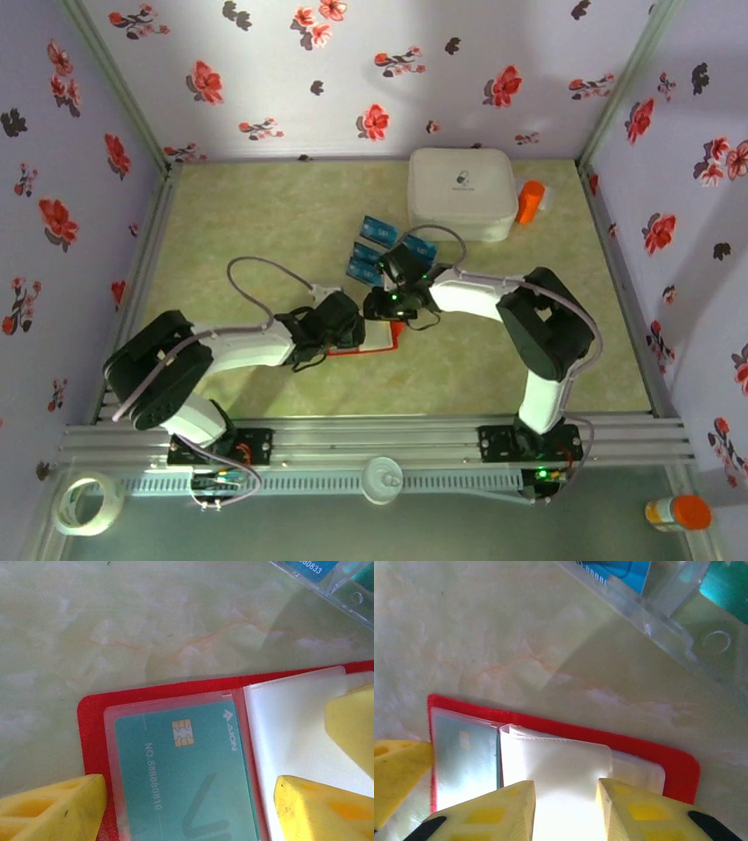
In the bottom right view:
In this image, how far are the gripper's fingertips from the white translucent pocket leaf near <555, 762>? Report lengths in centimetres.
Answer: 1.5 centimetres
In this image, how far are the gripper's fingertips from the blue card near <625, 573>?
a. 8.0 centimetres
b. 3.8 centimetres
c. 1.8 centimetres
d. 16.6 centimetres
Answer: a
